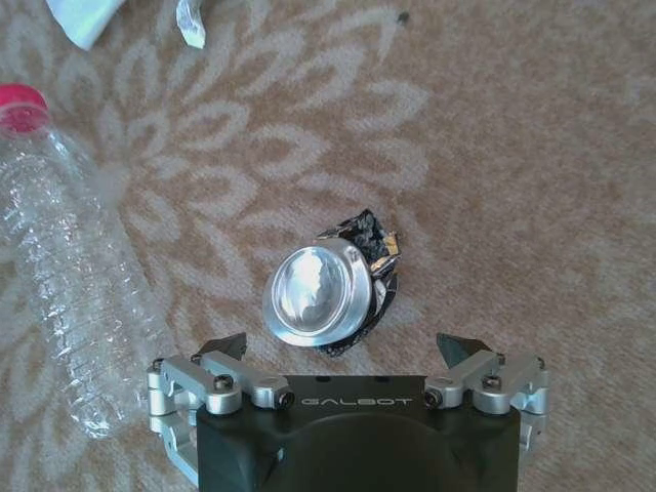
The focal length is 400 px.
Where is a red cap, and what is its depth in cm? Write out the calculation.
Pixel: (24, 108)
Edge pixels: (24, 85), (24, 131)
Apparent size = 131 - 85 = 46 px
Real size ≈ 3.0 cm
Depth = focal length · real size / apparent size = 400 · 3.0 / 46 = 26.1 cm
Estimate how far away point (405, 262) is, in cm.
24.5
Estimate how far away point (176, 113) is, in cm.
28.1
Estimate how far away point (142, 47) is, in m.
0.292
